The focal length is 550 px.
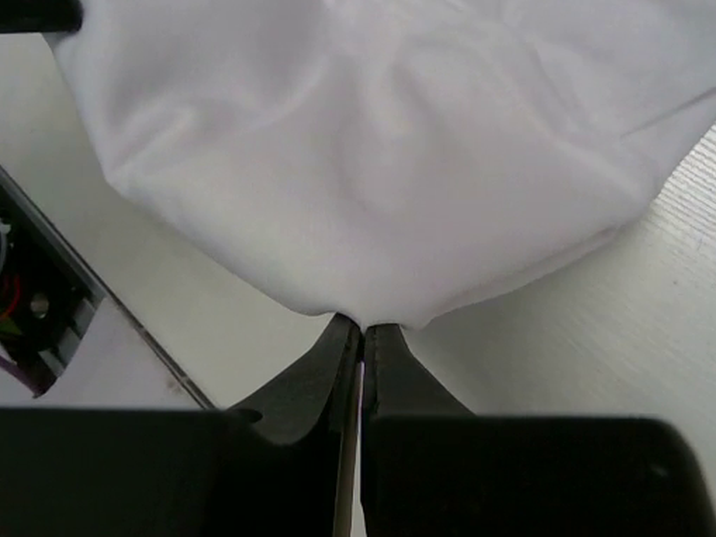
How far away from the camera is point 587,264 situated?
0.270 m

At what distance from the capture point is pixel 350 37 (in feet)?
0.886

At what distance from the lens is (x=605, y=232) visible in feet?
0.855

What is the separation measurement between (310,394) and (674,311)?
229 millimetres

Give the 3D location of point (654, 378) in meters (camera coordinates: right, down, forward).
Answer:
(0.142, 0.053, 0.256)

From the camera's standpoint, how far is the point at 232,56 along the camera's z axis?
224mm

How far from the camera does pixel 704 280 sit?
0.807 feet

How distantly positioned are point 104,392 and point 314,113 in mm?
306

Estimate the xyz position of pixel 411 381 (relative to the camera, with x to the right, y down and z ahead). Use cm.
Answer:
(0.9, 1.8, 9.0)

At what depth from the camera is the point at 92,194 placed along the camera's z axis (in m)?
0.438

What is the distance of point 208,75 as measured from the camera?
0.705ft

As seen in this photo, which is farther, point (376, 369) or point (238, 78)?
point (238, 78)

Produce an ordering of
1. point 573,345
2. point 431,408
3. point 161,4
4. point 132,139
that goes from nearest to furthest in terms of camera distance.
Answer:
point 431,408, point 132,139, point 161,4, point 573,345

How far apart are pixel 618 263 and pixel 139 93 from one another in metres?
0.224

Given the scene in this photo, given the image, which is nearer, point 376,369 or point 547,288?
point 376,369

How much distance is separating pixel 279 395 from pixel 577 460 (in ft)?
0.196

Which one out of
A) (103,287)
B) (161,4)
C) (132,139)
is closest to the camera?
(132,139)

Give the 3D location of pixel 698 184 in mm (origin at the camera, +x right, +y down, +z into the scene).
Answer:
(160, -39, 246)

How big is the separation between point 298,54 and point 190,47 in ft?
0.171

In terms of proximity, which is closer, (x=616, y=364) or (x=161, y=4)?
(x=161, y=4)

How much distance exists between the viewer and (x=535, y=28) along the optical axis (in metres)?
0.273

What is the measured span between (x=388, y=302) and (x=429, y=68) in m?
0.163

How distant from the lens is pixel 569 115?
0.259m
